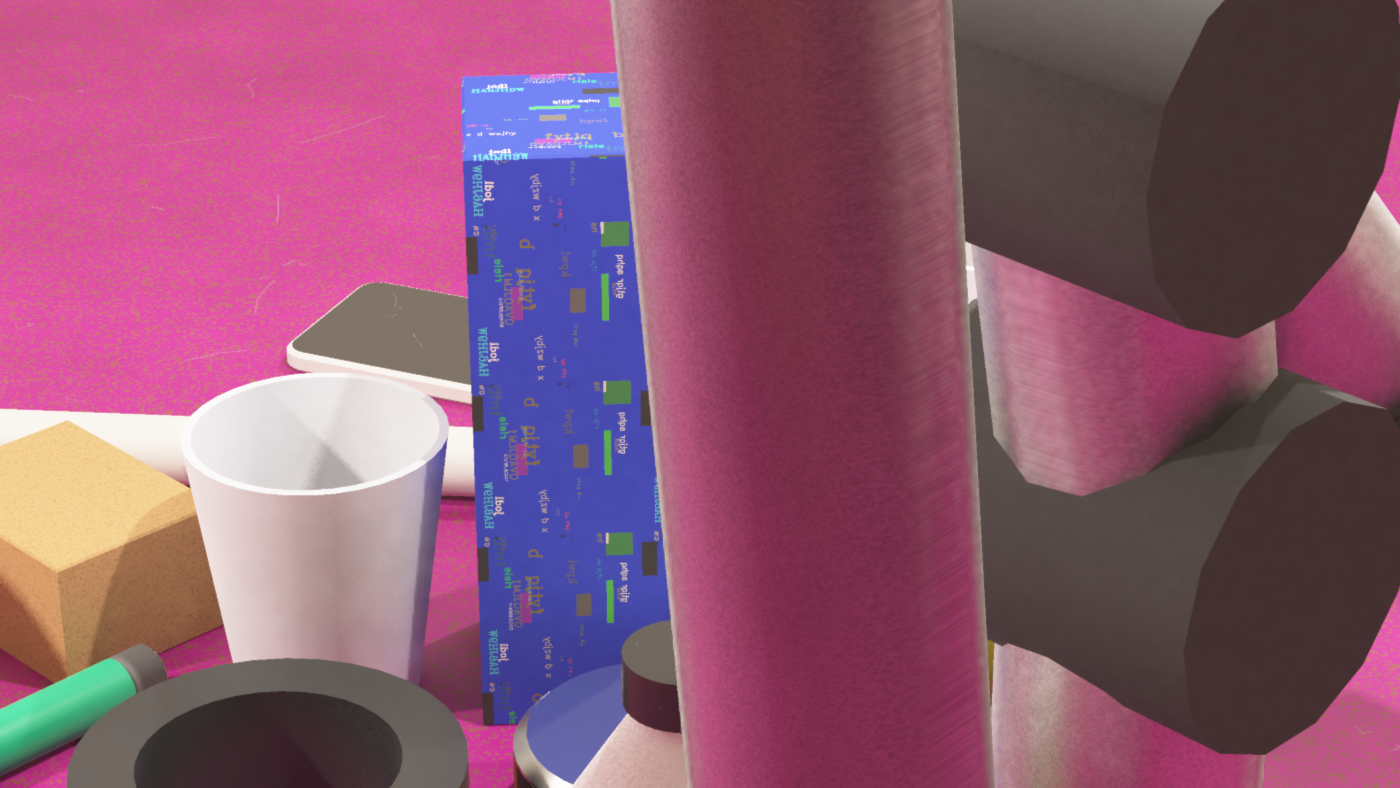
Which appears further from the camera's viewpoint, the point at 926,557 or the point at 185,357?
the point at 185,357

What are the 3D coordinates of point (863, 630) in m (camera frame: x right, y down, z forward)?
(0.026, 0.037, 0.520)

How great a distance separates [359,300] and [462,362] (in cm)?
7.1

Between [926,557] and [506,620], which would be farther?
[506,620]

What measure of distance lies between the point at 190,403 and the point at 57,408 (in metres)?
0.05

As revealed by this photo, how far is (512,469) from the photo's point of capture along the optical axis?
3.307 ft

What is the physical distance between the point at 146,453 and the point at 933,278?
711 millimetres

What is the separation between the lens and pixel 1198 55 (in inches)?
26.50

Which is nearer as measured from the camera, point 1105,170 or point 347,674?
point 1105,170

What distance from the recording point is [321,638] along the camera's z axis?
1.03 metres

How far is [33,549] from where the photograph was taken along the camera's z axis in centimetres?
105.7

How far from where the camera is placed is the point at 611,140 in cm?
97.3

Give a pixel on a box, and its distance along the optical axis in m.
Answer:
(556, 387), 0.997 m

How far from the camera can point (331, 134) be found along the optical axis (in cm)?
149.0

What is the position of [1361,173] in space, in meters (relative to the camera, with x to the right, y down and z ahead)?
(0.146, -0.049, 0.731)

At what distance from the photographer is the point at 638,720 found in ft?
2.53

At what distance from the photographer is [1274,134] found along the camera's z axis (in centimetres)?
70.2

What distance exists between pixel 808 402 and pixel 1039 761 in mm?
322
